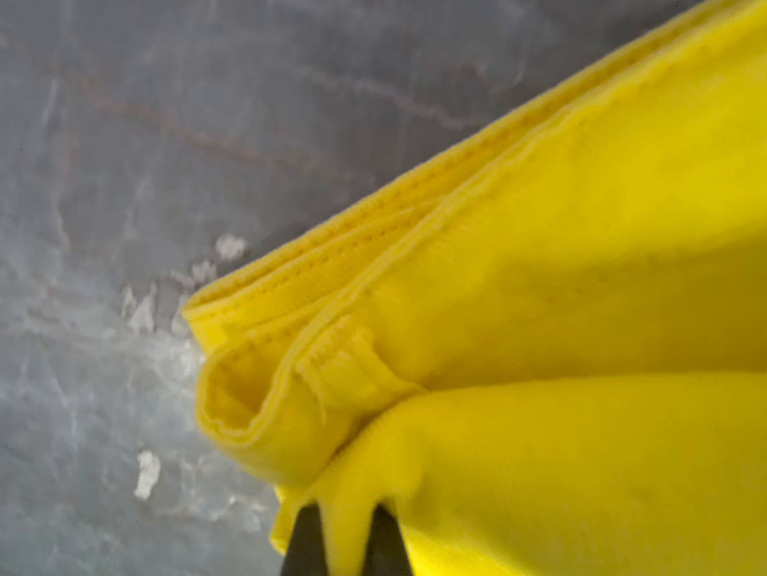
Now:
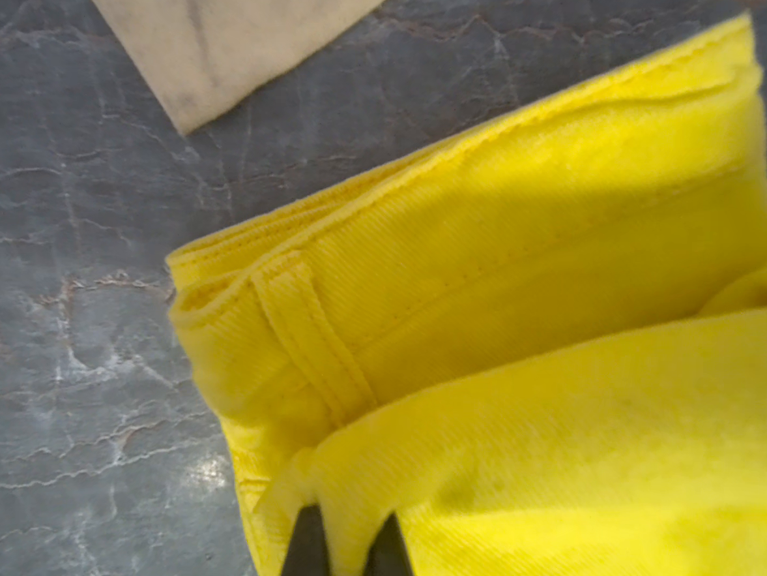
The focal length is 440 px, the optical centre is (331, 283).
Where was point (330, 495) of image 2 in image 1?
moved
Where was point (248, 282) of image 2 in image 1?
moved
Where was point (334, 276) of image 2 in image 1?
moved
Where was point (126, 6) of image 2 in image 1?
out of view
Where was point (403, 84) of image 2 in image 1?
out of view
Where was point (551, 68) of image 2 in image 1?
out of view
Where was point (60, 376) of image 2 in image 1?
out of view
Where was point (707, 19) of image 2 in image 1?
out of view
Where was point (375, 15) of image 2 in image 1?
out of view
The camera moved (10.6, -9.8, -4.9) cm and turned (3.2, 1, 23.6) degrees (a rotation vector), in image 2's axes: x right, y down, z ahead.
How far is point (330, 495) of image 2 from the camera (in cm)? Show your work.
Same point in image 1: it moved, so can't triangulate
Estimated depth: about 7.6 cm
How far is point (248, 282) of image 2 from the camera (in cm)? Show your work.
Same point in image 1: it moved, so can't triangulate
Estimated depth: about 11.4 cm
